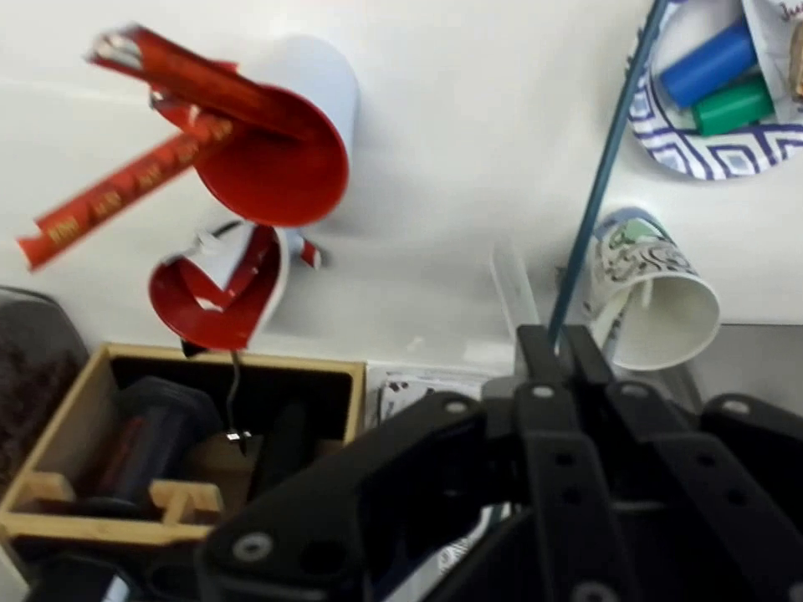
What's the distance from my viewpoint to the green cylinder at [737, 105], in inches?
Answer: 16.3 inches
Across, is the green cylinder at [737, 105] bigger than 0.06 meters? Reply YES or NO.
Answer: NO
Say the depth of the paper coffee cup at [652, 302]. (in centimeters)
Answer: 46.0 centimeters
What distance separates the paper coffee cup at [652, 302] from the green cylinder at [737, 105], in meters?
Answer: 0.146 meters
